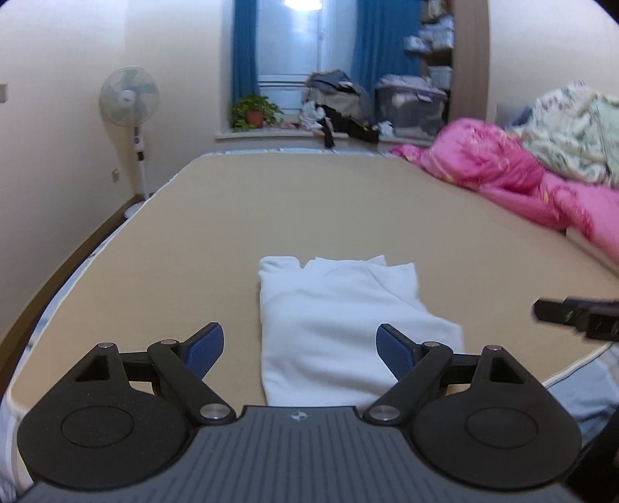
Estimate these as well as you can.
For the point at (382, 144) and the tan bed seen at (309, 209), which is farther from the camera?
The point at (382, 144).
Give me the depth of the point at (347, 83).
Around 7.7 ft.
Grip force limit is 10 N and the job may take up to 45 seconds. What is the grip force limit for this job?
The grip force limit is 10 N.
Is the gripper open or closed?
The gripper is open.
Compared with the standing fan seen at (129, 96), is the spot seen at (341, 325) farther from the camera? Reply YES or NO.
NO.
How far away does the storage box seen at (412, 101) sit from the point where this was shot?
Around 7.2 ft.
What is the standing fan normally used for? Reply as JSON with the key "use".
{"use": "moving air to cool a room"}
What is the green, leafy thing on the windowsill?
It is a potted plant.
